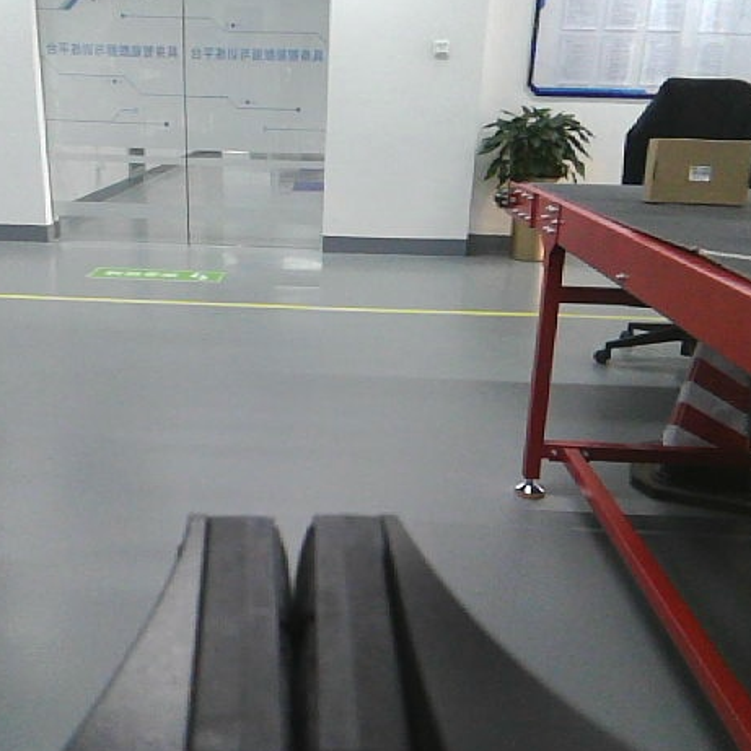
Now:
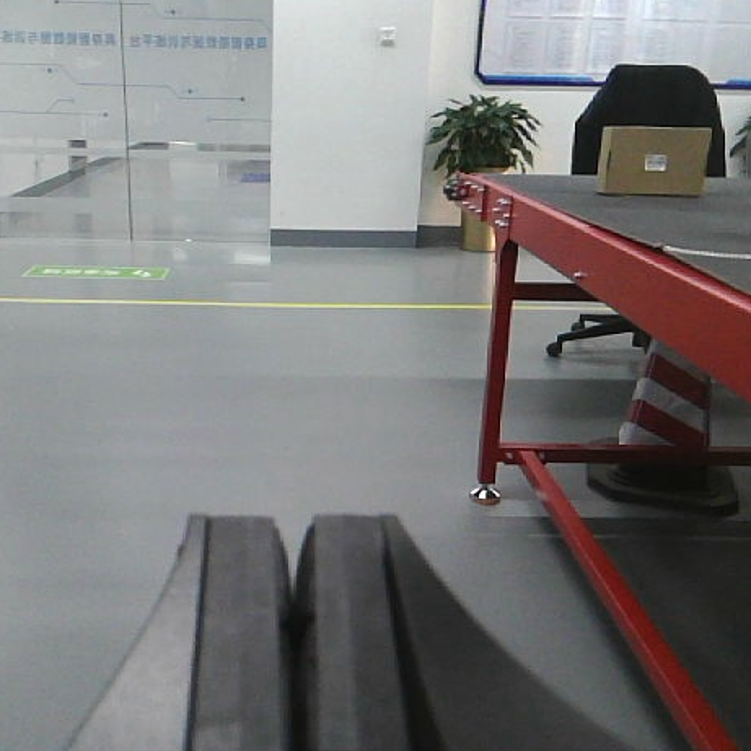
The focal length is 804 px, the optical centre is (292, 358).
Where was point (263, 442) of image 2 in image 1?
[314, 435]
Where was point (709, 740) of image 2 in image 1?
[735, 709]
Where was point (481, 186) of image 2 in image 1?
[530, 194]
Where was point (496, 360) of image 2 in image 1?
[541, 360]
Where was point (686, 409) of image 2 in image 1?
[729, 413]
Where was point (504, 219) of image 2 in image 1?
[551, 225]
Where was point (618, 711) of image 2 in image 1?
[651, 688]
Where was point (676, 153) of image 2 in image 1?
[720, 165]
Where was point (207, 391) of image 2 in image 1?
[262, 388]
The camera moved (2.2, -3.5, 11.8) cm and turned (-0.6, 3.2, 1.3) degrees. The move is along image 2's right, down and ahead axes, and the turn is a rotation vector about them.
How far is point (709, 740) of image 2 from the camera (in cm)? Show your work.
Match in image 1: (735, 709)
Lens distortion: small
Without the rotation = (735, 709) rotated by (0.6, -3.2, -1.3) degrees = (684, 680)
Parallax in y = 680 - 740 = -60 px
Pixels from centre = 680 - 358 = 322 px
Depth = (focal length × move down - pixels from centre × move ahead) / parallax = (804 × (-3.5) - 322 × 11.8) / (-60) = (-2814 - 3799.6) / (-60) = -6613.6 / (-60) = 110.2 cm
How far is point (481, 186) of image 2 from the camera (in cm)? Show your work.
Match in image 1: (530, 194)
Lens distortion: small
Without the rotation = (530, 194) rotated by (0.6, -3.2, -1.3) degrees = (479, 183)
Parallax in y = 183 - 186 = -3 px, too small to triangulate
Depth by eye ≈ 210.3 cm
